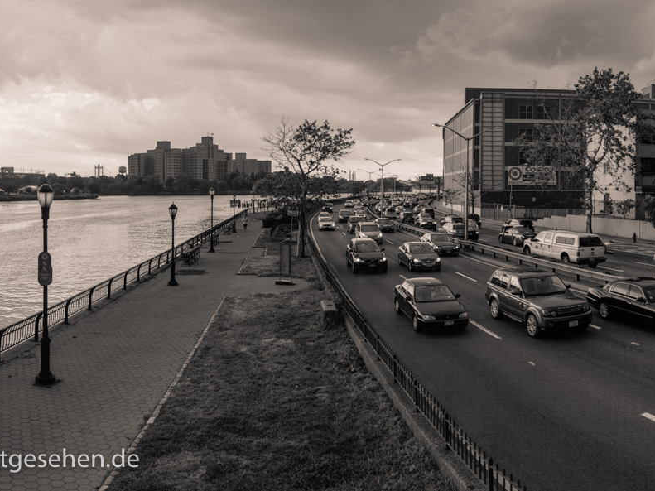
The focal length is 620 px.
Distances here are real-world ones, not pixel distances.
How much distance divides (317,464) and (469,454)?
2.24 metres

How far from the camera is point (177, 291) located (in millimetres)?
27374

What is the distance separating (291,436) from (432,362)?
19.4 feet

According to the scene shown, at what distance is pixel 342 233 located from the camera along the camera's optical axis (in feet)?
203

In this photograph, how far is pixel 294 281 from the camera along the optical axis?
98.9 ft

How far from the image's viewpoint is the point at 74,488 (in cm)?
870

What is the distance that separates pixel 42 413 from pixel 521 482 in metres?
8.78

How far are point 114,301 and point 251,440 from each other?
53.3 ft

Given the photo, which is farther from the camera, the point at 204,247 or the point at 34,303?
the point at 204,247

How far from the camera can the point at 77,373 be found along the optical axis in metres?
14.7

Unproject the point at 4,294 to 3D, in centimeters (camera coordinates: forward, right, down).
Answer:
(3497, -1955, 299)

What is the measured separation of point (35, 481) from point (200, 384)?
5040 millimetres

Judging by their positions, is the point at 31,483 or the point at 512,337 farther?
the point at 512,337

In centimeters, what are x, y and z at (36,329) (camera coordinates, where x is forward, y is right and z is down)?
(1797, -900, 263)

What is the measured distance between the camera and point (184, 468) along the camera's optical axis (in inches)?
367

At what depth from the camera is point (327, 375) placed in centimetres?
1441

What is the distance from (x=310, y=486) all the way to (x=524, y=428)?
14.3 ft

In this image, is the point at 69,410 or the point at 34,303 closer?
the point at 69,410

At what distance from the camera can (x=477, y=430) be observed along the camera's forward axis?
1120 cm

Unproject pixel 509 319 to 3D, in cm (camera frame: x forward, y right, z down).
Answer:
(2039, 556, 230)

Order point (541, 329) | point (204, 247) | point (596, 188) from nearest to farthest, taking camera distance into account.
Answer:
1. point (541, 329)
2. point (204, 247)
3. point (596, 188)

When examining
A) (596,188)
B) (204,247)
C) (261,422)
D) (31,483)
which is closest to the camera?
(31,483)

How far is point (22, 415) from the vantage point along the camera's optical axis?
11617 millimetres
